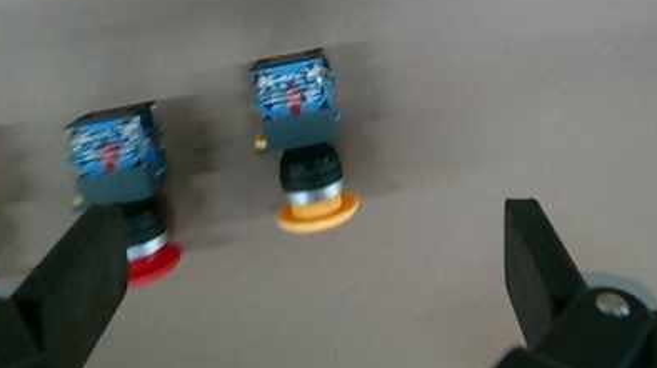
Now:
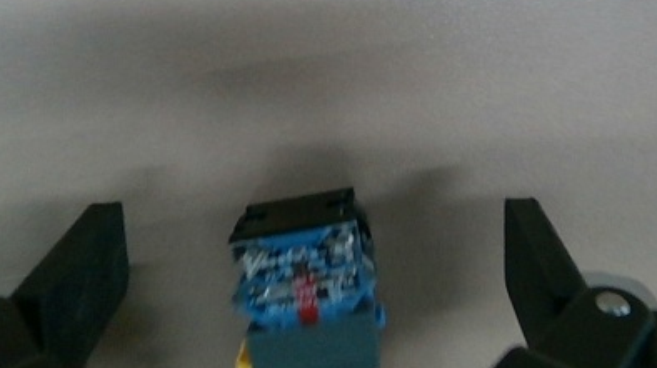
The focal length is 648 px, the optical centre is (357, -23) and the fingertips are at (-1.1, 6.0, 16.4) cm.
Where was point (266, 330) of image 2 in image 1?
[273, 118]
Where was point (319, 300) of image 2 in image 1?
[301, 101]
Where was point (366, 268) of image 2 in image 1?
[327, 86]
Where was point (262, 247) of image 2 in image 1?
[269, 73]
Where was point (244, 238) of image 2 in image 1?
[258, 69]
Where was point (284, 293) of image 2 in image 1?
[282, 98]
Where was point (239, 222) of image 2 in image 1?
[254, 63]
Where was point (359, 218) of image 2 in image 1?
[324, 59]
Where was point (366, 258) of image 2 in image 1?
[327, 80]
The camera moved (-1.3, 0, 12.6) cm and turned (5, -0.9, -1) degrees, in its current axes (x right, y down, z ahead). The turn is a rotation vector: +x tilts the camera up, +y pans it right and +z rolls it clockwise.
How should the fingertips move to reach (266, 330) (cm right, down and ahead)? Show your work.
In image 1: (273, 118)
Lens distortion: small
With the camera's turn undone = (273, 118) rotated by (-5, 0.9, 1) degrees = (279, 177)
Parallax in y = 177 − 330 = -153 px
Pixels from centre = 177 − (-23) = 200 px
Depth = (focal length × move down − pixels from centre × move ahead) / parallax = (648 × 0 − 200 × 12.6) / (-153) = (0 − 2520) / (-153) = -2520 / (-153) = 16.5 cm
Right of the camera = (x − centre x) × depth / focal length = (266 − 357) × 16.5 / 648 = -2.3 cm
Down from the camera = (y − centre y) × depth / focal length = (330 − (-23)) × 16.5 / 648 = 9.0 cm
Offset = (right, down, depth) − fingertips = (-2.3, 9.0, 16.5) − (-1.1, 6.0, 16.4) = (-1.2, 3.0, 0.1) cm
Would closing now pinch that exact spot? no
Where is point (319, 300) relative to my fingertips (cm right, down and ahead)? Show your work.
In image 1: (301, 101)
Lens distortion: small
With the camera's turn undone = (301, 101) rotated by (-5, 0.9, 1) degrees = (307, 160)
Parallax in y = 160 − 300 = -140 px
Pixels from centre = 160 − (-23) = 183 px
Depth = (focal length × move down − pixels from centre × move ahead) / parallax = (648 × 0 − 183 × 12.6) / (-140) = (0 − 2305.8) / (-140) = -2305.8 / (-140) = 16.5 cm
Right of the camera = (x − centre x) × depth / focal length = (319 − 357) × 16.5 / 648 = -1.0 cm
Down from the camera = (y − centre y) × depth / focal length = (300 − (-23)) × 16.5 / 648 = 8.2 cm
Offset = (right, down, depth) − fingertips = (-1.0, 8.2, 16.5) − (-1.1, 6.0, 16.4) = (0.1, 2.2, 0.1) cm
Would closing now pinch that exact spot? no
